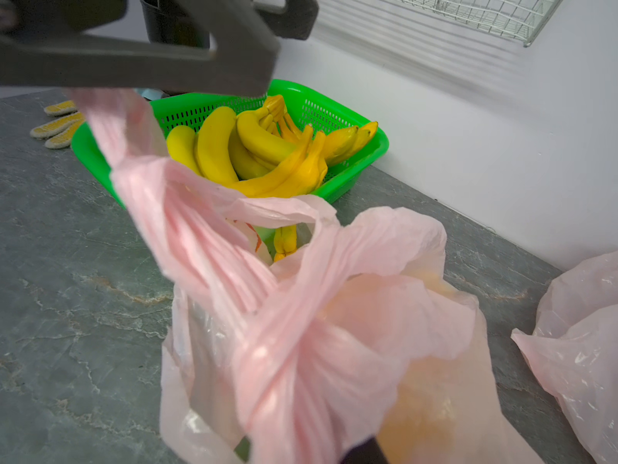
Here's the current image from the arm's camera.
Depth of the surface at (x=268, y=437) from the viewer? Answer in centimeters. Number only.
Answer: 6.3
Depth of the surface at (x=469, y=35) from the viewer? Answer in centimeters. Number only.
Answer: 37.7
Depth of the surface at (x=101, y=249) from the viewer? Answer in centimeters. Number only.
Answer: 31.1
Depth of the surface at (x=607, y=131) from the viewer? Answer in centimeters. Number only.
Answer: 34.1
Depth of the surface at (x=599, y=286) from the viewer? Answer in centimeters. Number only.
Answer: 31.0
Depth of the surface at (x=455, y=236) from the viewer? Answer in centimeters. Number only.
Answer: 44.2
